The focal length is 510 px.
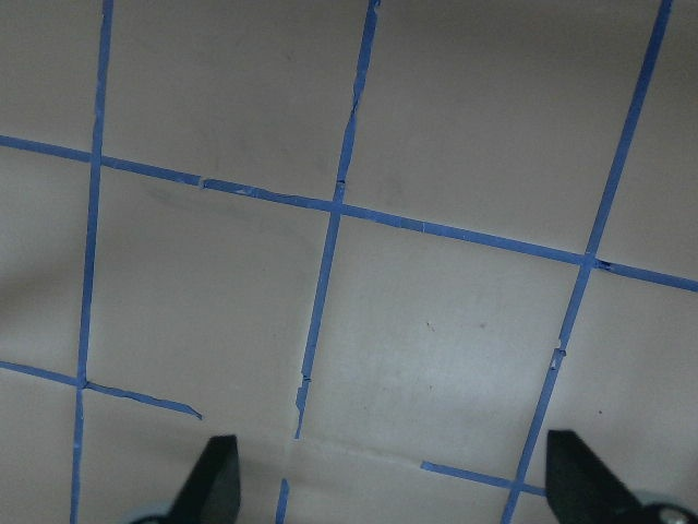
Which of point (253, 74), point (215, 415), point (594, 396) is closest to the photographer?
point (253, 74)

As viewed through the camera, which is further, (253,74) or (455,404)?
(455,404)

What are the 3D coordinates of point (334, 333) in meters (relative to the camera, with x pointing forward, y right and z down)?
(0.508, -0.017, 0.071)

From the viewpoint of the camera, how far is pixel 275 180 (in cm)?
47.8

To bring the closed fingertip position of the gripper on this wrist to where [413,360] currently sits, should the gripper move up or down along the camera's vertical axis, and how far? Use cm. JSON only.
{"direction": "down", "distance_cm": 4.1}

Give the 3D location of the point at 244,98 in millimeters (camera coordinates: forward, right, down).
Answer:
(464, -97, -149)

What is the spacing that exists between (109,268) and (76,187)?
85 millimetres

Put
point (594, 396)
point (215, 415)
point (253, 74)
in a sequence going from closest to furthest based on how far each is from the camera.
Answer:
point (253, 74)
point (594, 396)
point (215, 415)

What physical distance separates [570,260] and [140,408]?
46.6 cm

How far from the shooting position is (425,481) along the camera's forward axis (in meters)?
0.54

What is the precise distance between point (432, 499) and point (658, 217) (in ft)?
1.18

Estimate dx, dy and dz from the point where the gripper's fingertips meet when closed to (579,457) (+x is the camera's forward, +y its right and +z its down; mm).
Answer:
(-33, 45, -9)

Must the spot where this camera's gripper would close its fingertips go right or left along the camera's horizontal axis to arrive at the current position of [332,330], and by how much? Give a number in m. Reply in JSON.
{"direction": "left", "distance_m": 0.031}

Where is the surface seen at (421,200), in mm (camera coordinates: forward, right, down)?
(470, 65, -57)

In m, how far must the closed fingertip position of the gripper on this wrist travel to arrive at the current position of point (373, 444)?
0.40

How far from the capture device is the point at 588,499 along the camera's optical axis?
119 mm

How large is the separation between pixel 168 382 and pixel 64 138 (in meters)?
0.27

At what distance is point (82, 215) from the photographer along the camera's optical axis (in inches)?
19.81

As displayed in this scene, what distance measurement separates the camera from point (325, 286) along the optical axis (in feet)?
1.63

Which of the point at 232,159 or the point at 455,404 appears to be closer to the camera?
the point at 232,159

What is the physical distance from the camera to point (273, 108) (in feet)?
1.52

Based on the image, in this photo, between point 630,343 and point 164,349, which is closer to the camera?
point 630,343

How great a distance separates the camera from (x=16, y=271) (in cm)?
52.3

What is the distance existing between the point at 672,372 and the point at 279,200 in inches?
16.21

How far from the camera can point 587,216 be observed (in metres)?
0.46

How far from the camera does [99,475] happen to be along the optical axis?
1.874 feet

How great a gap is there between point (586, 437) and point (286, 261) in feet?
1.14
